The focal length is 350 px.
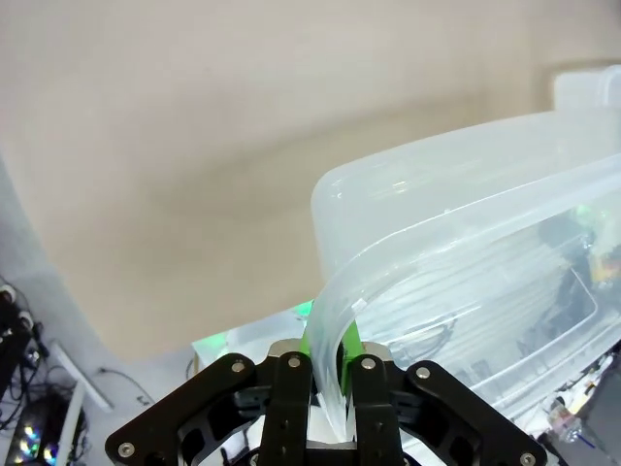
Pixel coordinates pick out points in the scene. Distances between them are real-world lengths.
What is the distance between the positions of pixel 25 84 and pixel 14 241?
3.988 ft

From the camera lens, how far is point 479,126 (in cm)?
35.8

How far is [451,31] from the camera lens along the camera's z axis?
1.010ft

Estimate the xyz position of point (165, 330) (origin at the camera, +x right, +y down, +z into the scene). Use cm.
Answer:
(-16.8, 10.7, 37.5)

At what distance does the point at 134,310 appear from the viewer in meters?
0.35

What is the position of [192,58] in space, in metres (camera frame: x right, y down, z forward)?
(-0.103, -0.157, 0.270)

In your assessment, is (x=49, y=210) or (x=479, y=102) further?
(x=479, y=102)

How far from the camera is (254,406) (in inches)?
4.24

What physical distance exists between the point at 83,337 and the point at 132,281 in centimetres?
129.8

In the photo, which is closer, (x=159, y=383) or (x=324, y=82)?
(x=324, y=82)

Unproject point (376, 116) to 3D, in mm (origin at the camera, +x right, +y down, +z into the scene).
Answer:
(66, -120, 331)

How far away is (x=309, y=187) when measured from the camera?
0.35 metres

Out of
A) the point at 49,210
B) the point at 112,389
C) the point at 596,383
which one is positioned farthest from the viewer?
the point at 112,389

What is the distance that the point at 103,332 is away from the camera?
35.7cm

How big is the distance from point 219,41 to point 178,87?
2.18 inches

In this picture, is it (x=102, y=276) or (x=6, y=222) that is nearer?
(x=102, y=276)

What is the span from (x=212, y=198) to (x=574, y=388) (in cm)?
125.5

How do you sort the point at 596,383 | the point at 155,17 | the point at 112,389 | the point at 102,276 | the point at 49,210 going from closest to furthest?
1. the point at 155,17
2. the point at 49,210
3. the point at 102,276
4. the point at 596,383
5. the point at 112,389

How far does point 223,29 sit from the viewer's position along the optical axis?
26.5cm

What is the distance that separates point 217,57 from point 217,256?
0.639ft

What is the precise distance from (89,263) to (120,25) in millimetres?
239

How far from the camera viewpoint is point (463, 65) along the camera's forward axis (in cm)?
32.7

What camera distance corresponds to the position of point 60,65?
236mm
